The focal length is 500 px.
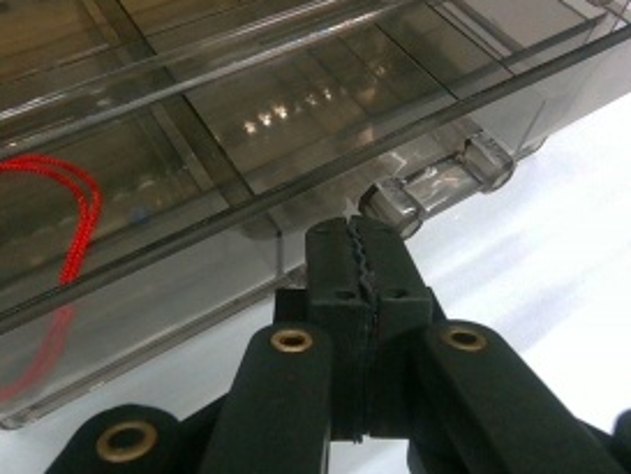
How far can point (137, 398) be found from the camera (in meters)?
0.16

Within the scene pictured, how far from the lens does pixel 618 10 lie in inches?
6.60

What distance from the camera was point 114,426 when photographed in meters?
0.06

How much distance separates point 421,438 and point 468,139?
6.4 centimetres

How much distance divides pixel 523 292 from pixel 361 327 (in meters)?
0.14

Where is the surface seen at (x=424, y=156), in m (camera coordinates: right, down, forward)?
(0.022, -0.016, 0.103)

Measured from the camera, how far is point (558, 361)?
0.18 meters

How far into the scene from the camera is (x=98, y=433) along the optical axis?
5.8cm

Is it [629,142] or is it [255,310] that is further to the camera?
[629,142]

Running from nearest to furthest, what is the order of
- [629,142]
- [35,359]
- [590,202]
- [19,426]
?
[35,359] < [19,426] < [590,202] < [629,142]

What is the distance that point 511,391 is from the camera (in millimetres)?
62

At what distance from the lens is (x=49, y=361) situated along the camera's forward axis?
8.6 centimetres

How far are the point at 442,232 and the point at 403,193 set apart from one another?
106mm

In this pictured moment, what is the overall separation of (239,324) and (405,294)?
0.11 m

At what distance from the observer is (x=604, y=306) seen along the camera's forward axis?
0.628 feet

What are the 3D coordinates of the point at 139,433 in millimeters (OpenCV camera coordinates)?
(-21, 24, 60)

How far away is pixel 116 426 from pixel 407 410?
1.68 inches

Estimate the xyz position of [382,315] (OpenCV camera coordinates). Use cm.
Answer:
(1.0, 1.2, 7.6)

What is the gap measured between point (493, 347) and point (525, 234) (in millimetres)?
149

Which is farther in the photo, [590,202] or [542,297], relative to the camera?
[590,202]

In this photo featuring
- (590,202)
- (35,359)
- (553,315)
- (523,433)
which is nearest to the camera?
(523,433)

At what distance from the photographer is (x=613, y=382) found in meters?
0.18

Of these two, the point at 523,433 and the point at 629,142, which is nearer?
the point at 523,433
